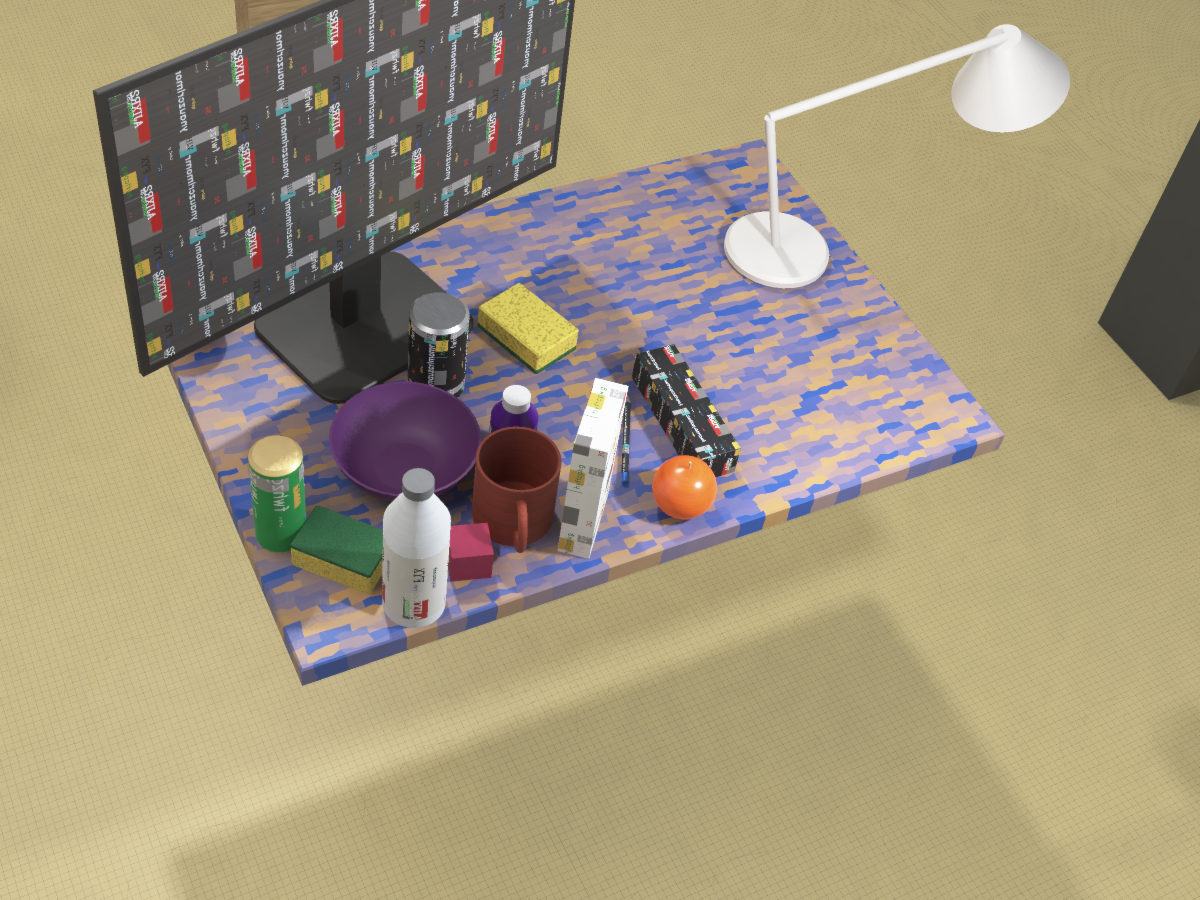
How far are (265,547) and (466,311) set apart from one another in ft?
1.108

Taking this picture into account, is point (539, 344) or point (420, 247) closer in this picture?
point (539, 344)

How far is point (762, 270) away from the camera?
1961 mm

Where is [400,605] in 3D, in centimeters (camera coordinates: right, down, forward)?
(-20.0, 15.6, 155.2)

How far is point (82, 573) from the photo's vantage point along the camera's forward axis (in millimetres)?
2505

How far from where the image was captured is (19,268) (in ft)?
9.610

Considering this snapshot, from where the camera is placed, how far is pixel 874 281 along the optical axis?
6.558 feet

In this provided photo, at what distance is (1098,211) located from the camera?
3408 mm

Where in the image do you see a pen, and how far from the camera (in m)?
(626, 441), 1.764 m

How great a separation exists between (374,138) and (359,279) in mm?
205

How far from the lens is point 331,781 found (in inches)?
91.24

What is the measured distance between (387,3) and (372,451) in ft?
1.582

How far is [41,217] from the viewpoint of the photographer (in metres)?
3.025

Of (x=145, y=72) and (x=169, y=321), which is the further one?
(x=169, y=321)

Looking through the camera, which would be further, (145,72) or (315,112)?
(315,112)

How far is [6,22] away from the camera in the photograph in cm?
340.7

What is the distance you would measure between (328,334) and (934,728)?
1.239 m

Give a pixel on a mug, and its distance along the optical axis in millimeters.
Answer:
[516,470], 1698 millimeters

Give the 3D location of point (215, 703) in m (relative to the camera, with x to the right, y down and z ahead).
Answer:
(-0.590, 0.389, 2.380)
